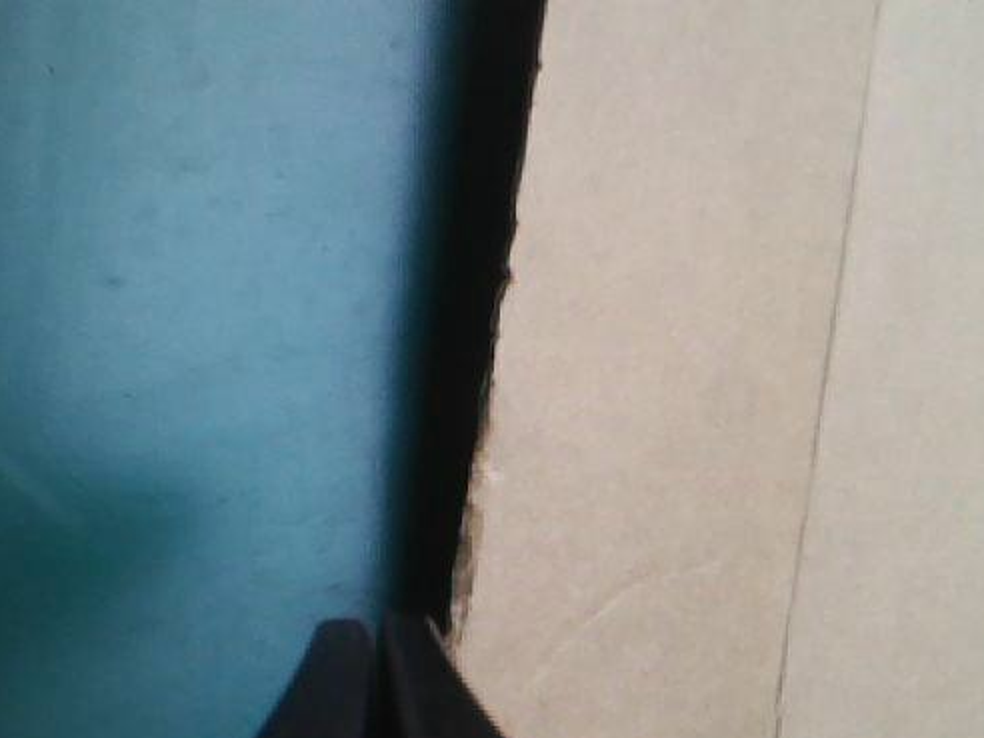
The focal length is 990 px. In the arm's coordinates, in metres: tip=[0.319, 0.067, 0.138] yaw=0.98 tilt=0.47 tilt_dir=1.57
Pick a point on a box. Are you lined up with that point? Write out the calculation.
Box: pixel (657, 401)
Going straight down, the gripper lands at: (254, 586)
Error right in the image ≈ 0.086 m
Error up in the image ≈ 0.028 m
Image right, in the arm's axes = (cos(yaw), sin(yaw)) = (cos(0.98), sin(0.98)) = (0.557, 0.830)
Image up, in the arm's axes = (-sin(yaw), cos(yaw)) = (-0.830, 0.557)
Move = error right * image right + error up * image up = 0.086 * (0.557, 0.830) + 0.028 * (-0.830, 0.557) = (0.025, 0.087) m
New position = tip + move = (0.319, 0.067) + (0.025, 0.087) = (0.344, 0.154) m
Length of the move = sqrt(0.025^2 + 0.087^2) = 0.091 m
Lined up (within 0.02 m)? 0.091 >= 0.02, so no
